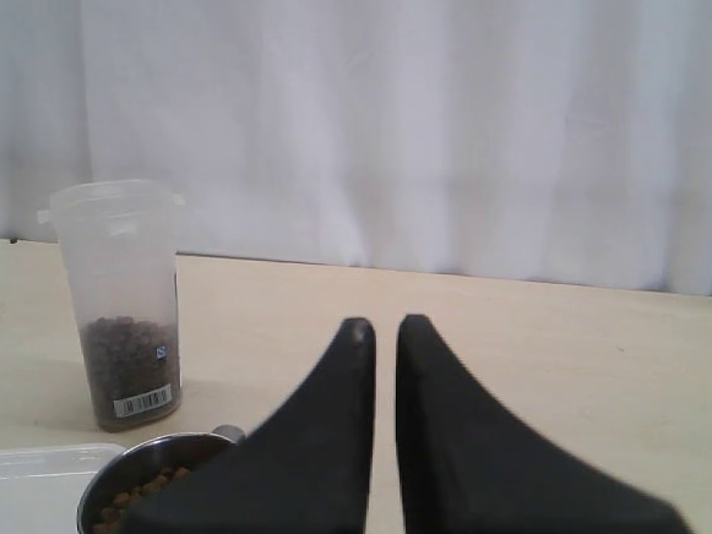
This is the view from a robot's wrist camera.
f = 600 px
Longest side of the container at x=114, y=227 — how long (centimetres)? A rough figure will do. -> 18 centimetres
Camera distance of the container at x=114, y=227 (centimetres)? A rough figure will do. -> 37 centimetres
